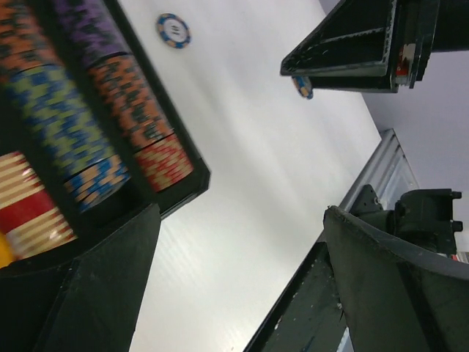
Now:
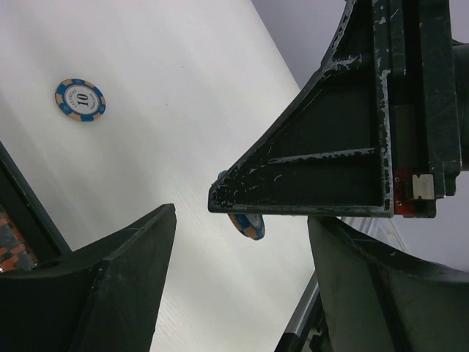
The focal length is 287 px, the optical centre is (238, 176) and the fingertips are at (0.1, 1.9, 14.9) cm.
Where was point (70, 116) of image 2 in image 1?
[168, 43]
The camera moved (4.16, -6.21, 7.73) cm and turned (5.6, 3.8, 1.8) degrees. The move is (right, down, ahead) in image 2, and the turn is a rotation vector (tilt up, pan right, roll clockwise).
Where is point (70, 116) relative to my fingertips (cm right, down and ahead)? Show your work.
In image 1: (168, 43)
Lens distortion: small
Without the rotation = (168, 43) rotated by (-5.6, -3.8, -1.8) degrees = (147, 76)
Disparity in x = 147 - 70 = 77 px
Pixels from centre = 147 - 238 = -91 px
Depth = (focal length · move right - pixels from centre · move ahead) / disparity = (287 · 4.16 - (-91) · 7.73) / 77 = (1193.92 - (-703.43)) / 77 = 1897.35 / 77 = 24.6 cm
Right of the camera ≈ -14.6 cm
Down from the camera ≈ -5.1 cm
From the fingertips = (right, down, depth) - fingertips = (-14.6, -5.1, 24.6) - (0.1, 1.9, 14.9) = (-14.7, -7.0, 9.7) cm
Would closing now pinch that exact spot? no
